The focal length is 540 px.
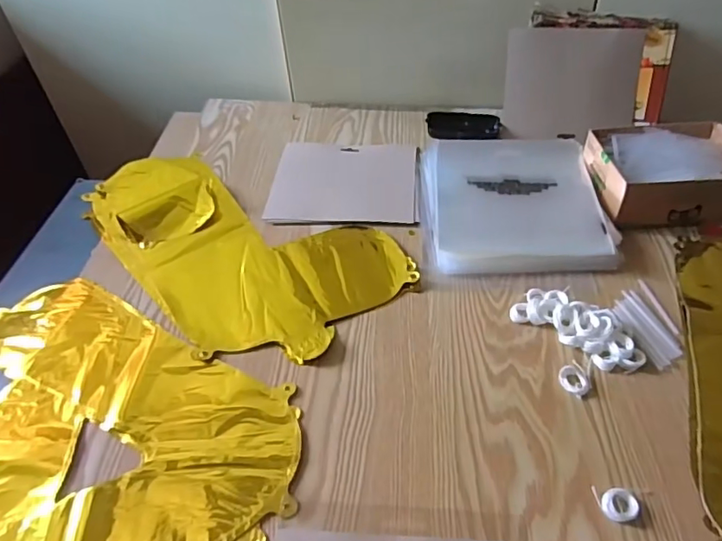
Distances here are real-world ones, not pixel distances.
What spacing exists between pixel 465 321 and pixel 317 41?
0.51 m

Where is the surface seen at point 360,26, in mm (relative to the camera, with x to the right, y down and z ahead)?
(-1, -376, 808)

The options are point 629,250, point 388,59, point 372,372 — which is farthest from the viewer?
point 388,59

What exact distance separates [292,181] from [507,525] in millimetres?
510

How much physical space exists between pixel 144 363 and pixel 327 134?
44.4 cm

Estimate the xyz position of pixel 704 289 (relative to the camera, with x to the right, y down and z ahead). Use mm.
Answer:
(393, 22, 591)

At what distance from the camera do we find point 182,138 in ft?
2.77

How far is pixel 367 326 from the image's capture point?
0.58 meters

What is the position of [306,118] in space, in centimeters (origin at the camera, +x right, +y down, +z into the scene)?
(-8.8, -24.7, 86.8)

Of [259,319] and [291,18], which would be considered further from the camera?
[291,18]

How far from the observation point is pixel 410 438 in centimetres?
49.3

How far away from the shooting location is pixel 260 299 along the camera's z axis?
610 millimetres

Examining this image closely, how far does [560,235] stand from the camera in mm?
626

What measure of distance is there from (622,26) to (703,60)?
0.458ft

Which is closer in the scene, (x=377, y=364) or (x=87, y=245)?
(x=377, y=364)

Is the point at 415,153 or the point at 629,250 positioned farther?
the point at 415,153

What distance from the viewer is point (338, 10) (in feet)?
2.60

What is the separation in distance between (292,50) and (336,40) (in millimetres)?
71

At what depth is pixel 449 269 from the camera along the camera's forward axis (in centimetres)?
62.2

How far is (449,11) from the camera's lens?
776mm

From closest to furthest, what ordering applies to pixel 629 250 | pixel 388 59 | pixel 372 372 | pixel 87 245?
pixel 372 372
pixel 629 250
pixel 87 245
pixel 388 59

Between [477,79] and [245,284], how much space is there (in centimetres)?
49.4

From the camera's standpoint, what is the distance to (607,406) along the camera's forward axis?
502 mm
